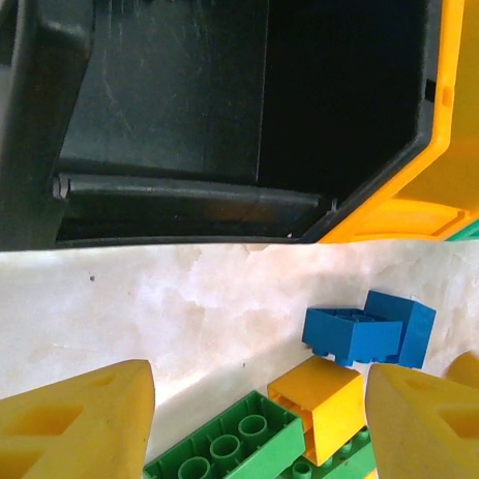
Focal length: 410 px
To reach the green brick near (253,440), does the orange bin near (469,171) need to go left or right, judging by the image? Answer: left
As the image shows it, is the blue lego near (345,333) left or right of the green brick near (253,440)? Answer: right
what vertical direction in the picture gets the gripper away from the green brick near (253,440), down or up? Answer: up
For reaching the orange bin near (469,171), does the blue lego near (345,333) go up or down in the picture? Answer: up
